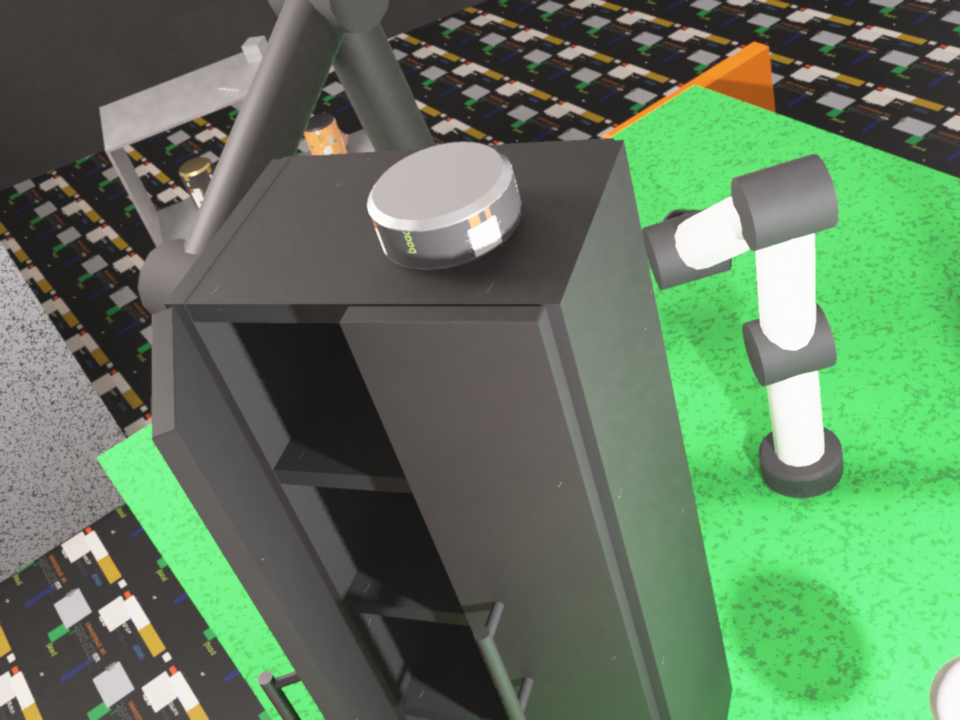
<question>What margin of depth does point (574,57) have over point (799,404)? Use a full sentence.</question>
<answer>Point (574,57) sits deeper in the scene than point (799,404), by 2.718 m.</answer>
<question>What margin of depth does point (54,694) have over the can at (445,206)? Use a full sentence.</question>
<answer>Point (54,694) sits deeper in the scene than the can at (445,206), by 1.718 m.</answer>
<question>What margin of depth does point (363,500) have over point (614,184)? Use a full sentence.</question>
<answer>Point (363,500) sits deeper in the scene than point (614,184), by 0.216 m.</answer>
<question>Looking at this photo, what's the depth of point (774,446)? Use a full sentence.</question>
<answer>Point (774,446) has a depth from the camera of 1.236 m.</answer>
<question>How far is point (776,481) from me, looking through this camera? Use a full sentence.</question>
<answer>Point (776,481) lies at roughly 1.214 m from the camera.</answer>
